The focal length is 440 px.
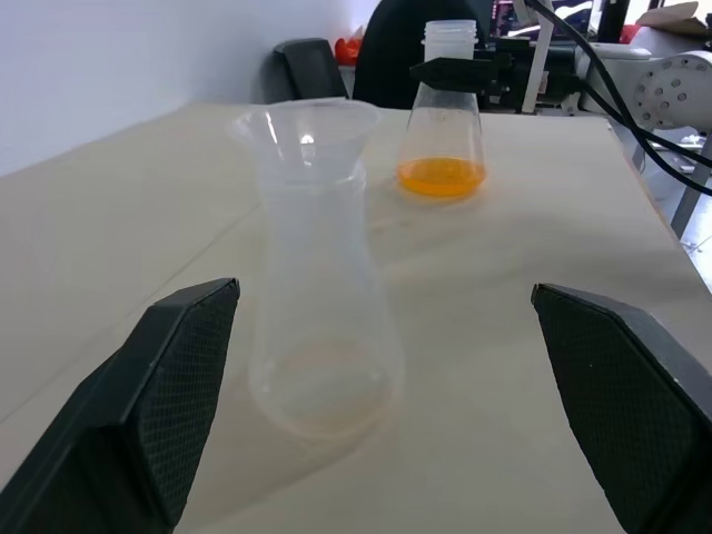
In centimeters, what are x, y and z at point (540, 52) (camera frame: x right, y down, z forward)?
(13.5, -15.9, 31.8)

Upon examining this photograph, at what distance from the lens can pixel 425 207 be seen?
44.4 cm

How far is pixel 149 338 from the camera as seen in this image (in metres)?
0.07

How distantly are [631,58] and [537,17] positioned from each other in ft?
0.24

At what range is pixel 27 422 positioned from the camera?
0.794ft

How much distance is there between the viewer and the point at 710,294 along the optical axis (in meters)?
0.32

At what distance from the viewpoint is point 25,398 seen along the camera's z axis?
0.840 feet

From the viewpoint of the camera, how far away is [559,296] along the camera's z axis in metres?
0.09

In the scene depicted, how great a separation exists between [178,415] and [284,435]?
16.3 cm

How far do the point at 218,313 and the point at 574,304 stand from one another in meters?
0.07

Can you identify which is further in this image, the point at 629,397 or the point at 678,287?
the point at 678,287

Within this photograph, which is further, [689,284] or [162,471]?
[689,284]

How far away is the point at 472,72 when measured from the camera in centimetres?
34.0

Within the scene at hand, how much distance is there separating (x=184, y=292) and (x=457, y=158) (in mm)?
365

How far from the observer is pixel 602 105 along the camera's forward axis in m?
0.33

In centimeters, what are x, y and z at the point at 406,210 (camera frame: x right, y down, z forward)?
(5.0, -5.7, 43.8)
